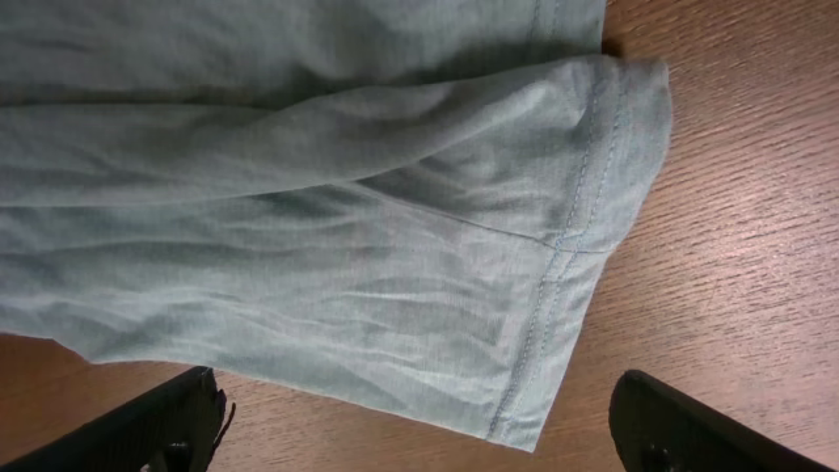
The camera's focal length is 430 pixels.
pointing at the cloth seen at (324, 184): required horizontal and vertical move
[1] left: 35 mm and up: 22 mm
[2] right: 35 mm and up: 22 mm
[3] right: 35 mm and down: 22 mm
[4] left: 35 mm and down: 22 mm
1

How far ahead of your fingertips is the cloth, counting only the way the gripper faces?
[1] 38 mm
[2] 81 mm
2

